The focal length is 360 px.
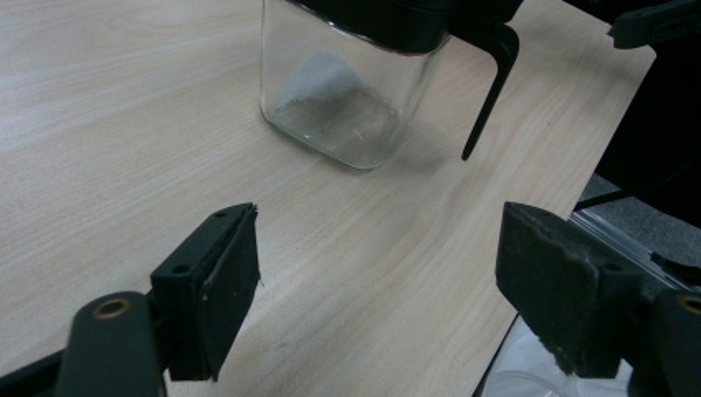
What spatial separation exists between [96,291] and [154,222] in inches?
1.17

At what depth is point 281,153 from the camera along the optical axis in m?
0.17

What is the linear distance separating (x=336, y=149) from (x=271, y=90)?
0.137ft

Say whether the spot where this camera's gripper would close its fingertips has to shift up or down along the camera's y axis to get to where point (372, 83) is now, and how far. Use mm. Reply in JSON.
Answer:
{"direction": "up", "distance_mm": 54}

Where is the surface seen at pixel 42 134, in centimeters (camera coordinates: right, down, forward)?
(-12.4, -2.6, 14.3)

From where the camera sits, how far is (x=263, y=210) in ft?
0.49

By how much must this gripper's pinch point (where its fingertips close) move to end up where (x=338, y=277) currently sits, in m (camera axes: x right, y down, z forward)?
(-0.014, 0.023, 0.027)

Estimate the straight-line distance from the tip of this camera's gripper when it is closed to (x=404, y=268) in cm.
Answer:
4.6

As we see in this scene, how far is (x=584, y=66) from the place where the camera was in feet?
1.13

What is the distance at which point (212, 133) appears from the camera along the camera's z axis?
0.17 meters

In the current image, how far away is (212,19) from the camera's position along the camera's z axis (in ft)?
0.73

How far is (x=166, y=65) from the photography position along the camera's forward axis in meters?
0.19

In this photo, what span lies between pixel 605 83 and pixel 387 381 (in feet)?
1.17

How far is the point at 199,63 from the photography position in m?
0.20

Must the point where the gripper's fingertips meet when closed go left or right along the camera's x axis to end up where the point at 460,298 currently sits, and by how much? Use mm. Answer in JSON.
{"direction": "right", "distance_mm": 36}

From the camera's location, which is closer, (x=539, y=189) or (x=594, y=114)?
(x=539, y=189)

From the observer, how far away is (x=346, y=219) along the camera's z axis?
15.9 centimetres

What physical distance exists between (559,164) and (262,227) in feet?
0.64

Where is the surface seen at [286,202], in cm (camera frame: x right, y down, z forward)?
(-2.8, 0.2, 15.5)

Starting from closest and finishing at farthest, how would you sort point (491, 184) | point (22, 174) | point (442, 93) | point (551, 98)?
point (22, 174), point (491, 184), point (442, 93), point (551, 98)

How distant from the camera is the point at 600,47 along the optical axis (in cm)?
39.5

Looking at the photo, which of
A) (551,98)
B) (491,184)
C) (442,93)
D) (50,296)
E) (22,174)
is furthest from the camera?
(551,98)

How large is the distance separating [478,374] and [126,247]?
13.5 centimetres

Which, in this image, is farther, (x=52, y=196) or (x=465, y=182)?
(x=465, y=182)

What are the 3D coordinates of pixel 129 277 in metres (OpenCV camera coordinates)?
(-0.075, 0.026, 0.120)

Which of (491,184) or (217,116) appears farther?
(491,184)

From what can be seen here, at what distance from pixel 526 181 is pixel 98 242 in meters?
0.21
